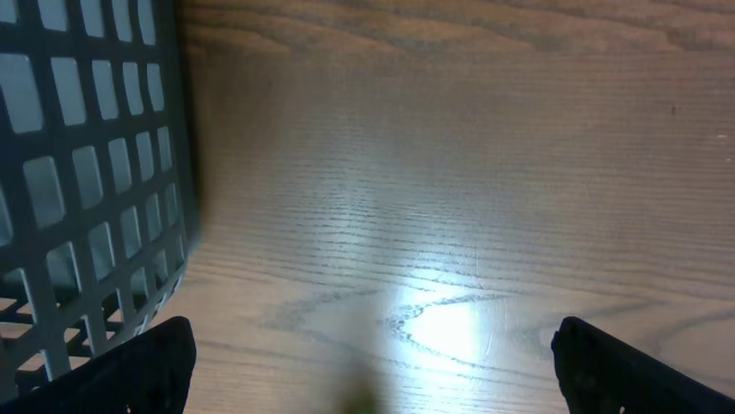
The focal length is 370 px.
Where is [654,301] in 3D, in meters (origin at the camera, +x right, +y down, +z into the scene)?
(0.224, 0.074, 0.291)

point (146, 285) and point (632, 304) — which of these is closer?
point (146, 285)

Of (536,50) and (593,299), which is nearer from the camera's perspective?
(536,50)

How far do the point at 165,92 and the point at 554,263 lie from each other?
29.8cm

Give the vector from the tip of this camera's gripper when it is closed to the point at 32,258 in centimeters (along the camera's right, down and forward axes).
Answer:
(-12.1, -1.6, 3.8)

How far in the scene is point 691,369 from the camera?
30.8 centimetres

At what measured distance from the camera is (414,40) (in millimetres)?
245

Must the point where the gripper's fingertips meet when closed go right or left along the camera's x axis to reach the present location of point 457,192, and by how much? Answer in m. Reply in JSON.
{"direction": "right", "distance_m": 0.065}

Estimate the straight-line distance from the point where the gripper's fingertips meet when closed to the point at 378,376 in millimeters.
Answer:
268

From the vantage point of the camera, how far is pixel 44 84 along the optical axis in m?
0.137

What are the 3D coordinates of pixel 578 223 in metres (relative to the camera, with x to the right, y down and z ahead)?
(0.154, 0.012, 0.276)

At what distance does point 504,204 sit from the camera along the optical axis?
0.906 ft

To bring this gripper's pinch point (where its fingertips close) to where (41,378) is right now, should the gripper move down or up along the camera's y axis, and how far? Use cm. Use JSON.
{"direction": "down", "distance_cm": 3.1}

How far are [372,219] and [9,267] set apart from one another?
8.07 inches

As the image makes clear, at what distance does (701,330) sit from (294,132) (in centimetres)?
35.5

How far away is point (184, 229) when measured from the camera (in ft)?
0.857

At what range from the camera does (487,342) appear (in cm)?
31.5

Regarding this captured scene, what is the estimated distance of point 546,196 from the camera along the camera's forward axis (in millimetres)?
271

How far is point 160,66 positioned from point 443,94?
0.179 m

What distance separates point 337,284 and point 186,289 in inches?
5.24

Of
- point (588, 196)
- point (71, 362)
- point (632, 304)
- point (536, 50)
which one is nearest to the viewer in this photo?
point (71, 362)

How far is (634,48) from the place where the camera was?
236mm

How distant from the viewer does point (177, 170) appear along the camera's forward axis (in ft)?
0.808

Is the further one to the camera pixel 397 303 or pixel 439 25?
pixel 397 303

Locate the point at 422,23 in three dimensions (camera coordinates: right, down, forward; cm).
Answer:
(3.3, -12.0, 24.2)

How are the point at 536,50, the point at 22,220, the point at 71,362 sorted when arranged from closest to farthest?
the point at 22,220 < the point at 71,362 < the point at 536,50

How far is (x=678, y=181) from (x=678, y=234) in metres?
0.041
